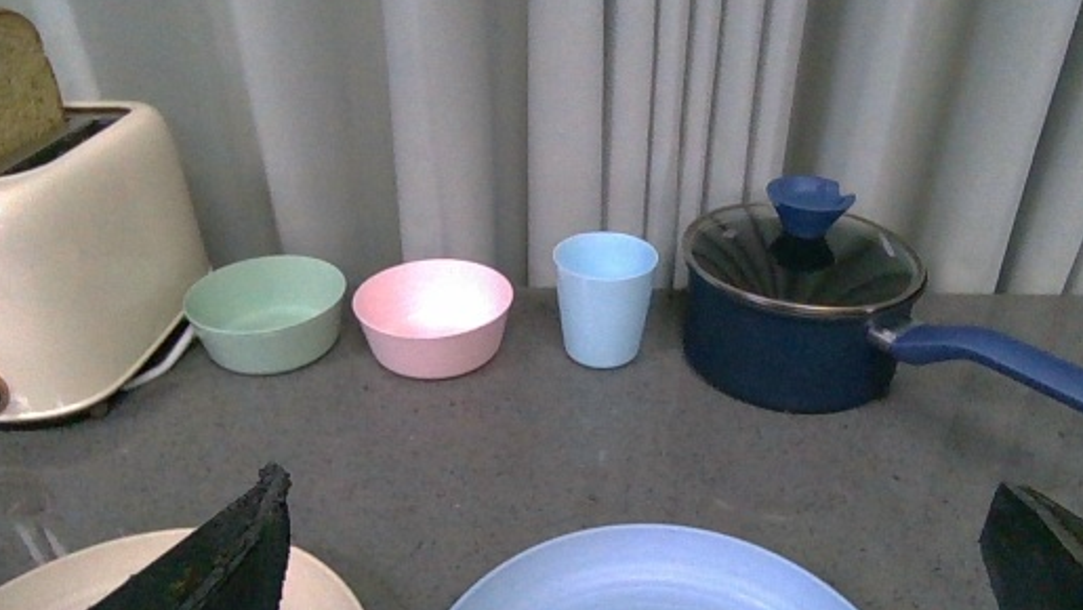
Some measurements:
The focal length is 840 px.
Q1. how long is the thing, the blue cup
Use a full sentence.
A1. The length of the blue cup is about 103mm.

Q2. The blue cup less wide than 34mm? Answer yes or no.
A2. No.

Q3. Tell me how far into the scene the blue cup sits, measured from the camera. Use a full sentence.
A3. The range from the camera to the blue cup is 577mm.

